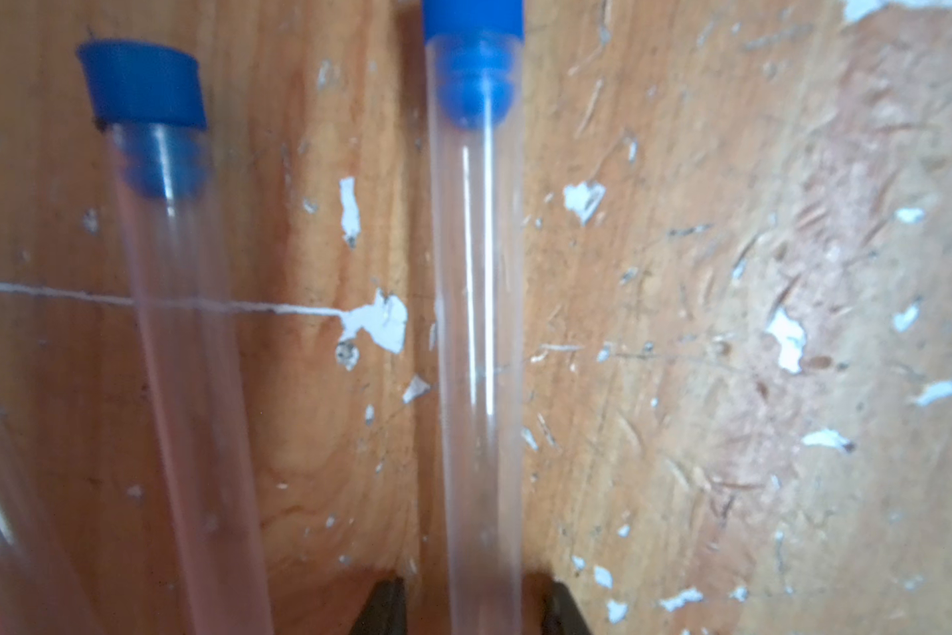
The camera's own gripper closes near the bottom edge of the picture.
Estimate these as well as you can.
[INFO] the bright blue plug located at (474,8) offset from fingertips: 0.001 m left, 0.101 m up, 0.021 m forward
